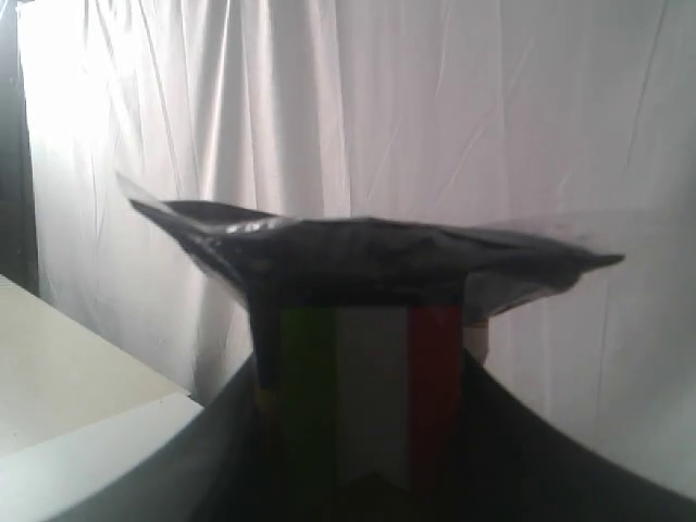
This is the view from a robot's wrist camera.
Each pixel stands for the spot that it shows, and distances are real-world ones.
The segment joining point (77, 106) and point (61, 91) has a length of 9.6 centimetres.
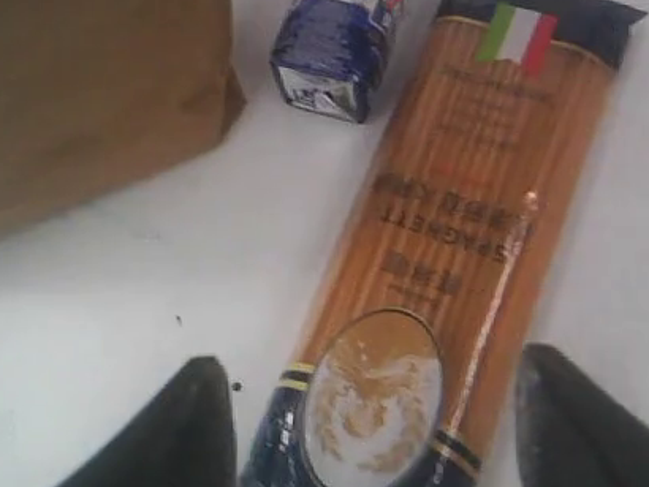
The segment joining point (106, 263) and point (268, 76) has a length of 12.4 centimetres.
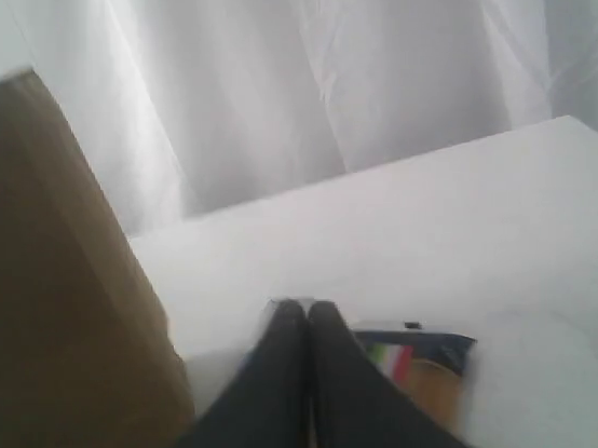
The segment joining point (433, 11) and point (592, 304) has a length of 45.9 centimetres.
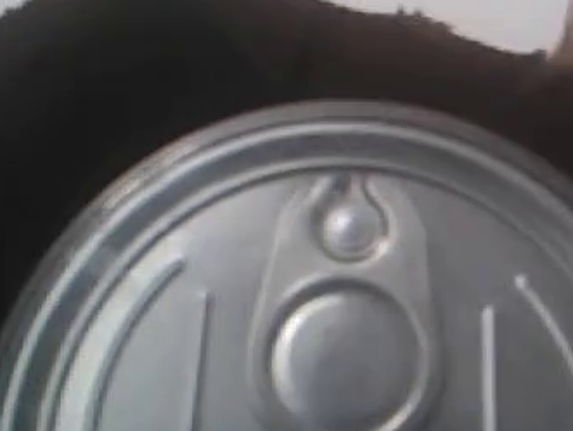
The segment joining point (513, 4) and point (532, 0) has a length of 1.3 centimetres.
